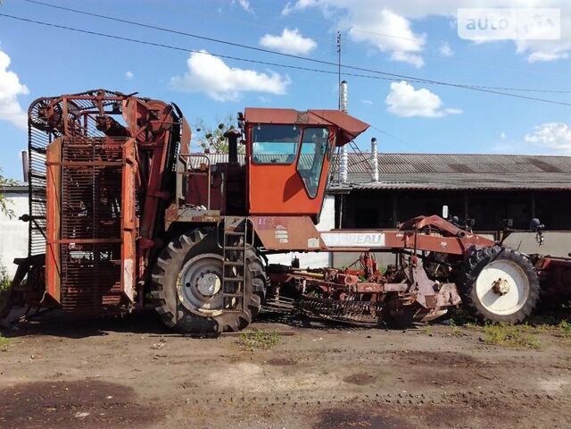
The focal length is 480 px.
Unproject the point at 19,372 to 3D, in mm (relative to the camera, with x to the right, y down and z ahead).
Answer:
(-2979, 1762, 5402)

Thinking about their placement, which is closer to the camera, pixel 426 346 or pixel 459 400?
pixel 459 400

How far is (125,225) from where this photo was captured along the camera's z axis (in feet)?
21.9

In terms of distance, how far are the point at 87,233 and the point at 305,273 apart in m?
3.39

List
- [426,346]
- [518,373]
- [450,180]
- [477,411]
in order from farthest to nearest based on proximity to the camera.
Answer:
1. [450,180]
2. [426,346]
3. [518,373]
4. [477,411]

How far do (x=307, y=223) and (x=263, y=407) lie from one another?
3508 mm

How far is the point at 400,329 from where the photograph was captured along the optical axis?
24.8 feet

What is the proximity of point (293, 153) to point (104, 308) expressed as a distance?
3.55 metres

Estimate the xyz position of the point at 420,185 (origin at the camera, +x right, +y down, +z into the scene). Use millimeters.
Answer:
(4776, -1025, 17062)

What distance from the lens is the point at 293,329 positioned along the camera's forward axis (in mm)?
7453

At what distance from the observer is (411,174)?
892 inches

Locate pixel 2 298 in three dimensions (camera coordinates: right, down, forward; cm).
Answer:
(-573, 171, 977)

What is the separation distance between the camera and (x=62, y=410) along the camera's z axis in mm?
4348

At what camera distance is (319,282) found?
7750mm

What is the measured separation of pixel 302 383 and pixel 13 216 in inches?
411

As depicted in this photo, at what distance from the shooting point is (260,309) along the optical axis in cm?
752

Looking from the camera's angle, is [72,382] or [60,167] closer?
[72,382]

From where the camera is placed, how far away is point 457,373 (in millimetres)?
5426

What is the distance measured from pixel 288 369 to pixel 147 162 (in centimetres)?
401

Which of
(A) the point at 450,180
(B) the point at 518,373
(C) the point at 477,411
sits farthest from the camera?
(A) the point at 450,180

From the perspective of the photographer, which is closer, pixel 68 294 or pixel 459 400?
pixel 459 400

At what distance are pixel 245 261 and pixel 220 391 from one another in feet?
8.21

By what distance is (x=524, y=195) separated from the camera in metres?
19.9
